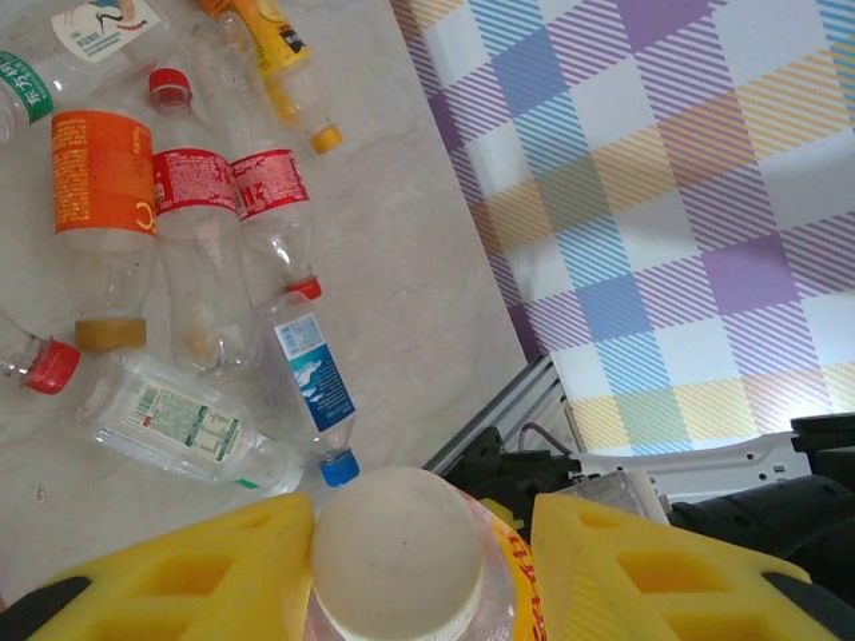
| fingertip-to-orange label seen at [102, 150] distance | 339 millimeters |
